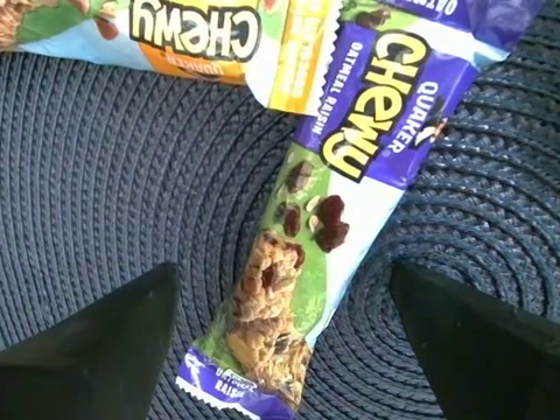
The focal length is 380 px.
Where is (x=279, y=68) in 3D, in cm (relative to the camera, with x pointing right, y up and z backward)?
(0.0, 3.4, -9.0)

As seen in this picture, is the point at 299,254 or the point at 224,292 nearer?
the point at 299,254

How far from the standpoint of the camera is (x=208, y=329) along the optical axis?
0.123 metres

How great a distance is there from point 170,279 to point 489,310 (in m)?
0.071

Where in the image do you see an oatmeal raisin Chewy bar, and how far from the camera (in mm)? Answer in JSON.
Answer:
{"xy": [323, 222], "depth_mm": 95}

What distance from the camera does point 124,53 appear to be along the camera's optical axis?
0.329ft

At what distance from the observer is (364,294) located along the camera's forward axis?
0.115 meters

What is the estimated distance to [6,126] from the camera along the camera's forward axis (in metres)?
0.130

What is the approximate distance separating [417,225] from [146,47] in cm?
8.6

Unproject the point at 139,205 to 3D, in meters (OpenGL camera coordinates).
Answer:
(-0.048, 0.001, -0.124)

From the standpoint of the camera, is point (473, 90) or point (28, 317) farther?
point (28, 317)

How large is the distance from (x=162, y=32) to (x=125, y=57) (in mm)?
16

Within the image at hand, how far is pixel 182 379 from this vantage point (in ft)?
0.396

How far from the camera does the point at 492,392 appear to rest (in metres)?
0.071

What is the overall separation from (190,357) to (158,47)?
0.093 meters

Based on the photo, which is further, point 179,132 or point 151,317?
point 179,132

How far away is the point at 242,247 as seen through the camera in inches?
4.74

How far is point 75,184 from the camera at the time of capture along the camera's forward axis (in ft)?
0.424
